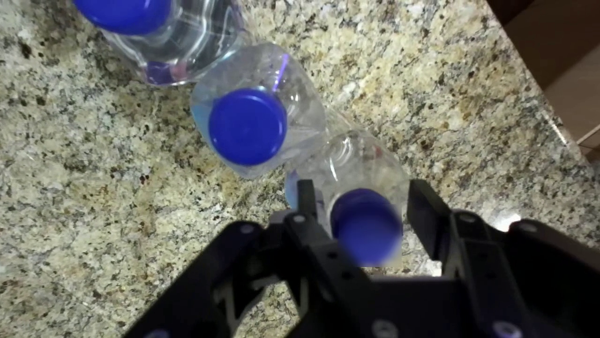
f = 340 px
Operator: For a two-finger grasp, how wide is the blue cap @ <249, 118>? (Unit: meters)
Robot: 0.029 m
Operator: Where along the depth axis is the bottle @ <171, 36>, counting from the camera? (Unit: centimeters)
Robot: 14.4 cm
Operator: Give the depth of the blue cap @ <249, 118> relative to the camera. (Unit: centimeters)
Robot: 12.9 cm
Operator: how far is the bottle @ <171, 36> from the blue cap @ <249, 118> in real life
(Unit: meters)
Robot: 0.053 m
